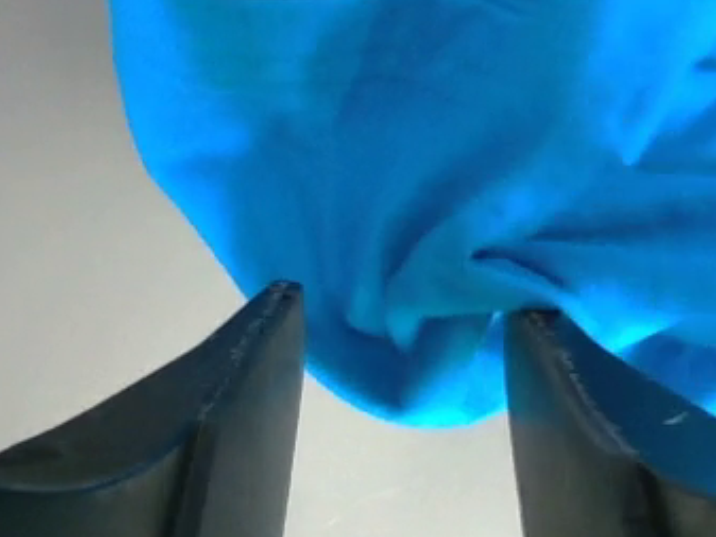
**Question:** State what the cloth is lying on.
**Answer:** A plain, pale grey surface.

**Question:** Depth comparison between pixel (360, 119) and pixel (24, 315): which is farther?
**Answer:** Pixel (24, 315).

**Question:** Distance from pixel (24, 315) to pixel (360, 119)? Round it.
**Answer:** 11 cm.

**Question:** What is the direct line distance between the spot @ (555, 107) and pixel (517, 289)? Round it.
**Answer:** 4 cm.

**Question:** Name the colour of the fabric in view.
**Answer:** The fabric is bright blue.

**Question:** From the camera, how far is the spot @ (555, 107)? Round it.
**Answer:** 15 cm.

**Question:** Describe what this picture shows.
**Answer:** A crumpled blue cloth lies on a pale grey surface, with the two dark fingers of a gripper reaching in from the bottom of the view.

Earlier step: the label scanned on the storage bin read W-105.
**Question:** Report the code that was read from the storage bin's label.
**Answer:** W-105

